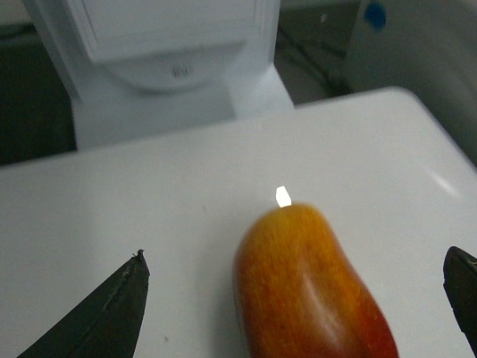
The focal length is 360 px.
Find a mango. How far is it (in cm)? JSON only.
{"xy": [316, 317], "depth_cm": 13.5}
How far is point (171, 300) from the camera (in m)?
0.190
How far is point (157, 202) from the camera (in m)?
0.224
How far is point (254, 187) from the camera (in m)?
0.234
